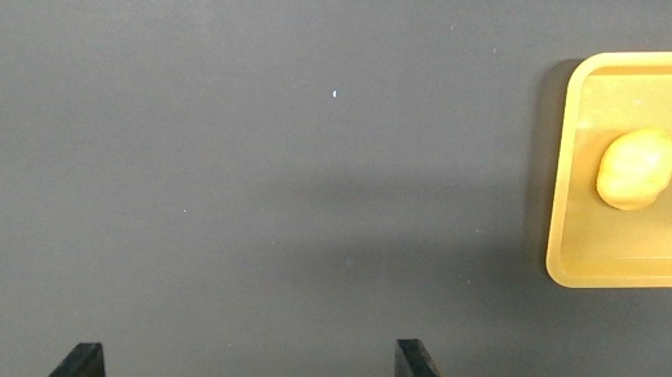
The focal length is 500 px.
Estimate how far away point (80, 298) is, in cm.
62.2
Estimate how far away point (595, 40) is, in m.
0.533
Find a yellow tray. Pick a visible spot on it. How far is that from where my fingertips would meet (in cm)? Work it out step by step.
Where the fingertips would meet: pixel (251, 374), depth: about 16.4 cm
Yellow tray: pixel (622, 92), depth: about 54.3 cm
Forward = object depth - fingertip depth = 54.3 - 16.4 = 37.9 cm
Right of the fingertips: about 38.1 cm
Down from the fingertips: about -16.4 cm
Total distance = sqrt(forward^2 + right^2 + down^2) = sqrt(37.9^2 + 38.1^2 + (-16.4)^2) = 56.2 cm
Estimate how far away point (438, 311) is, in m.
0.617
